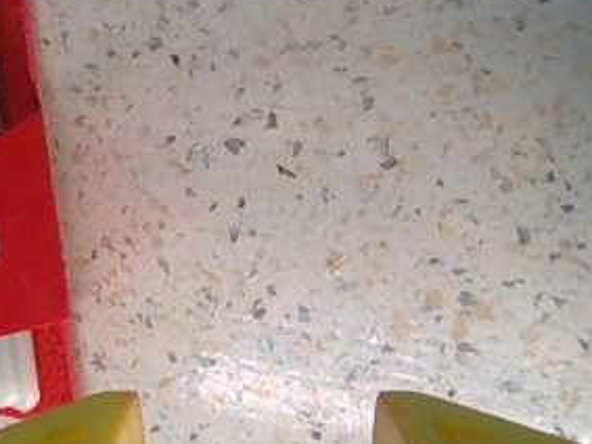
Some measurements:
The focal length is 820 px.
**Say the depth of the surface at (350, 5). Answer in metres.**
~0.146 metres.

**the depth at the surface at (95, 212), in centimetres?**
~18.1 centimetres.

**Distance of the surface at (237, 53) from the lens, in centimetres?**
~15.7 centimetres.

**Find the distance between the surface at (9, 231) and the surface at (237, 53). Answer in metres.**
~0.059 metres.

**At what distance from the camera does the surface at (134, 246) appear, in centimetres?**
~17.9 centimetres.

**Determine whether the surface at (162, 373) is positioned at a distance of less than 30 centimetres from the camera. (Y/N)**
Y.

